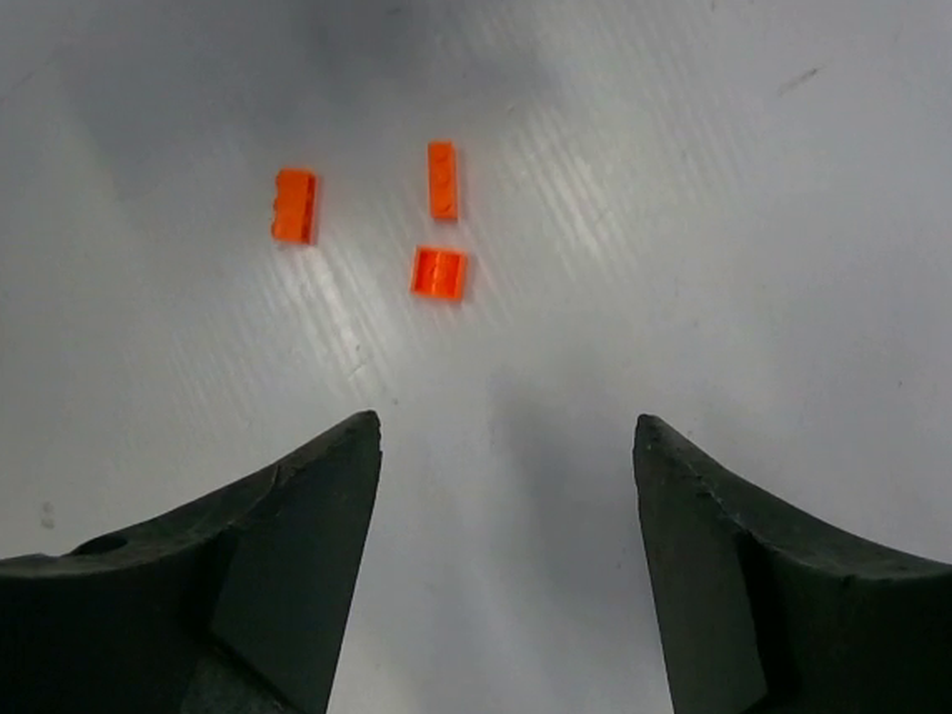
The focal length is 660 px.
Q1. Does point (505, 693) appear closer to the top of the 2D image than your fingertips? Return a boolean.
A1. false

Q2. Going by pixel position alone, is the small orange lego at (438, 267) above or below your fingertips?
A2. above

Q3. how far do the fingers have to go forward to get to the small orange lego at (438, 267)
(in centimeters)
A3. 8

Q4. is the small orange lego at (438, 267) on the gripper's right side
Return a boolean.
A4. false

